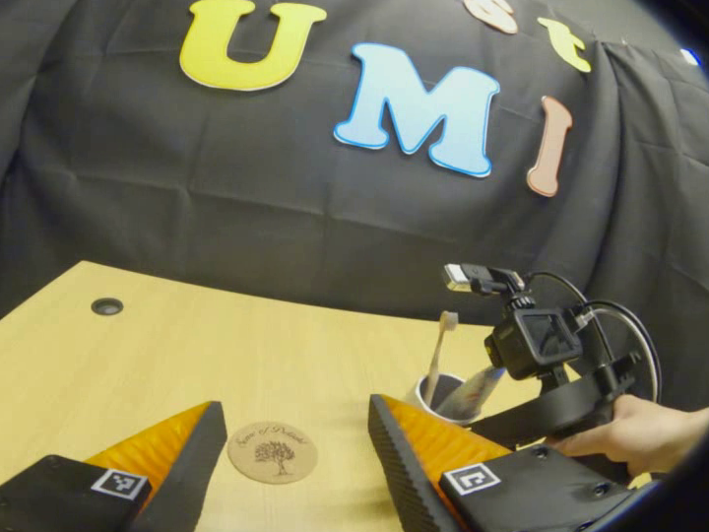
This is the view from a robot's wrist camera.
Q: Give me the depth of point (544, 232). Use cm.
A: 84.3
Q: Give me the depth of point (339, 483). Use cm.
A: 28.4
Q: Give me the depth of point (381, 272). Use cm.
A: 81.2
Q: Give me the depth of point (500, 140). Use cm.
A: 75.8
Q: Give me the depth of point (70, 432). Use cm.
A: 19.6
Q: Give me the depth of point (507, 124). Use cm.
A: 74.7
Q: For this image, determine the depth of point (328, 150). Use cm.
A: 70.0
Q: Measure point (507, 124) to point (381, 272), straight line. Use cm.
A: 61.0
